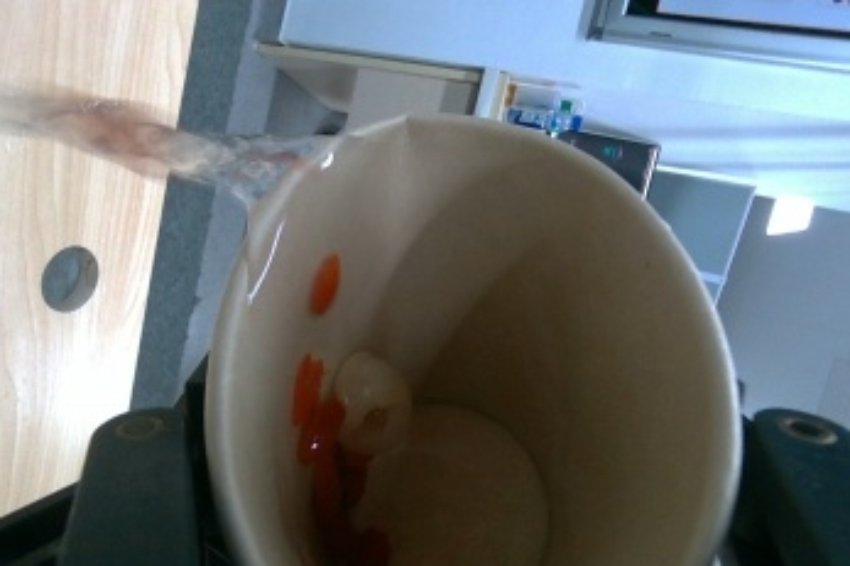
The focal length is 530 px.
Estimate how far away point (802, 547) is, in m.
0.05
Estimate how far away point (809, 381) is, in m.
2.13
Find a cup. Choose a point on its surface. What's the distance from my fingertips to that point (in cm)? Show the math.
Where the fingertips would meet: pixel (435, 324), depth ≈ 11.2 cm
Cup: pixel (510, 287), depth ≈ 11.9 cm
Ahead = object depth - fingertip depth = 11.9 - 11.2 = 0.7 cm
Right of the fingertips ≈ 1.8 cm
Down from the fingertips ≈ -0.8 cm
Distance = √(ahead² + right² + down²) = √(0.7² + 1.8² + (-0.8)²) = 2.1 cm
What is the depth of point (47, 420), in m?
0.40
